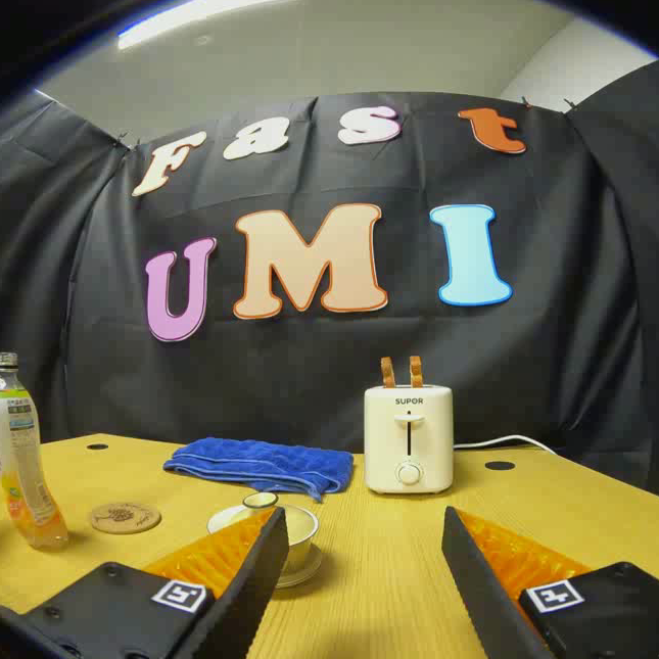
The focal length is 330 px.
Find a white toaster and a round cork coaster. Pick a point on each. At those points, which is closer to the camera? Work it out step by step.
White toaster: at (408, 412), depth ≈ 45.2 cm
Round cork coaster: at (118, 516), depth ≈ 27.2 cm
Compare the depths: 27.2 < 45.2
Answer: round cork coaster
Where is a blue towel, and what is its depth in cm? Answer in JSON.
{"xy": [276, 468], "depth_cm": 49.8}
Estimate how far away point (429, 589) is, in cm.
21.3
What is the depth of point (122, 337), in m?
0.816
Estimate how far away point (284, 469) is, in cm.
50.6
